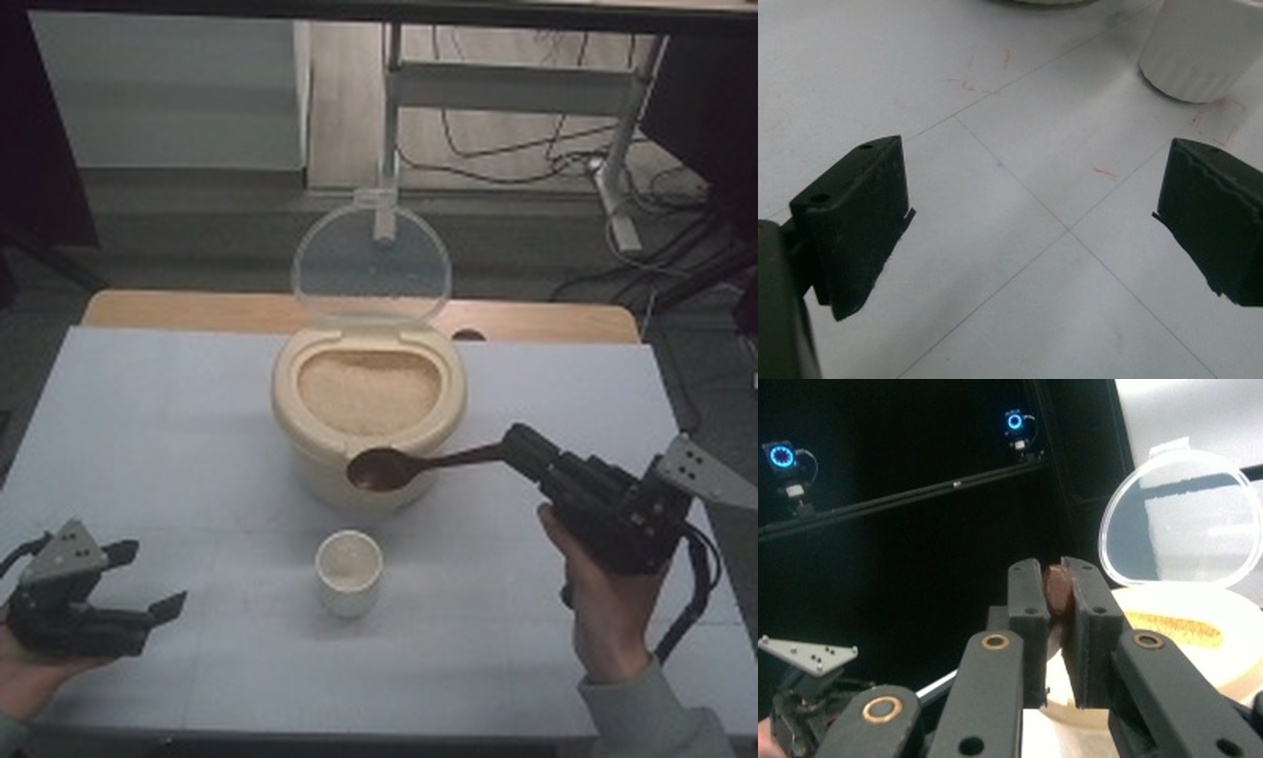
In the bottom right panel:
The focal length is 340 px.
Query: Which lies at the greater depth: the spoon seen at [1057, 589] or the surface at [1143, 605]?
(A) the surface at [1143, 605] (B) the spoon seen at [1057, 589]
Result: (A) the surface at [1143, 605]
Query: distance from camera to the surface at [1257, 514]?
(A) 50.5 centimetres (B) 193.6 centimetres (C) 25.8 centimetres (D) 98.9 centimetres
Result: (C) 25.8 centimetres
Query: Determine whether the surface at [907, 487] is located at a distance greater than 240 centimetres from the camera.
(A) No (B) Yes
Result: (A) No
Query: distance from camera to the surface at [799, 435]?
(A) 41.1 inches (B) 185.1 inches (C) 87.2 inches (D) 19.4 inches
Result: (A) 41.1 inches
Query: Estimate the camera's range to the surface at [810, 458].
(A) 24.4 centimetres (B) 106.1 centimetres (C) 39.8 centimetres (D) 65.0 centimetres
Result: (B) 106.1 centimetres
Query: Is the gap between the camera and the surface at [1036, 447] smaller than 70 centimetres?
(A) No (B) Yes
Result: (A) No
